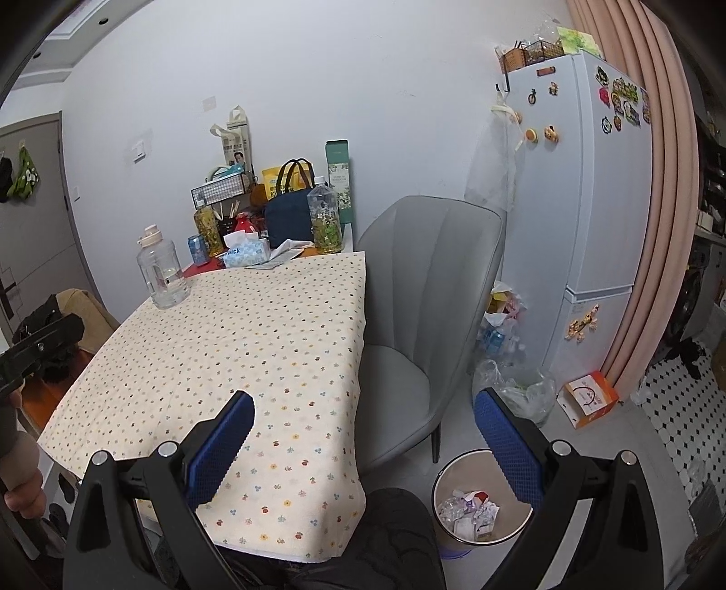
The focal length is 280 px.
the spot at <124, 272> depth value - 126.4 centimetres
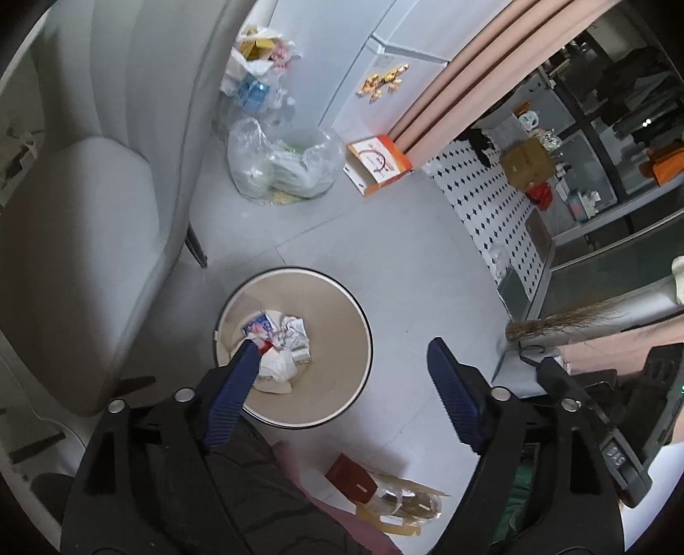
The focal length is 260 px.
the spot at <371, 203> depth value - 105.4 centimetres
